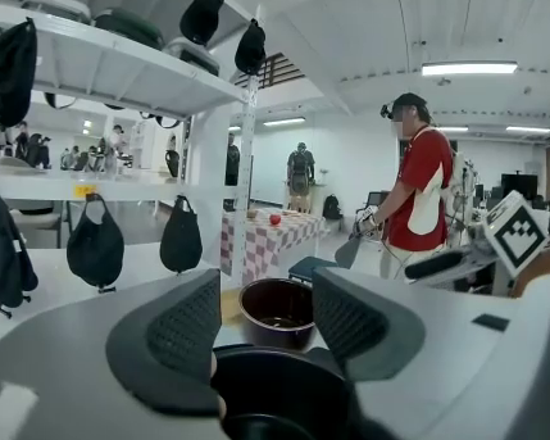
inner pot visible?
Yes.
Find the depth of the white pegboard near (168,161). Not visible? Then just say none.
none
